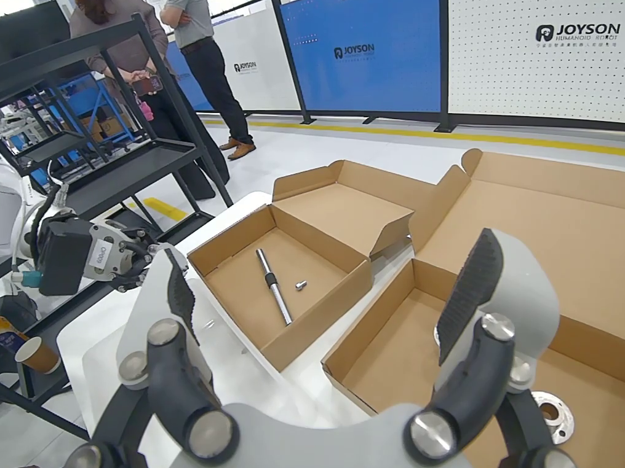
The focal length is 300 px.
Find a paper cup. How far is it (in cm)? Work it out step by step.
Pixel: (36, 355)
Endpoints: (23, 344), (51, 372)
Size in the image = √((51 - 23)² + (372 - 344)²) = 40 px
Actual size ≈ 9.4 cm
Distance from the camera = focal length × actual size / size in the image = 300 × 9.4 / 40 = 70.5 cm
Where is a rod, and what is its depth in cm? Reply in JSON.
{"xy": [271, 280], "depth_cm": 54.3}
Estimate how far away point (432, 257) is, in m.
0.432
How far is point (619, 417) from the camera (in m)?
0.283
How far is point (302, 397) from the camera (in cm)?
38.9
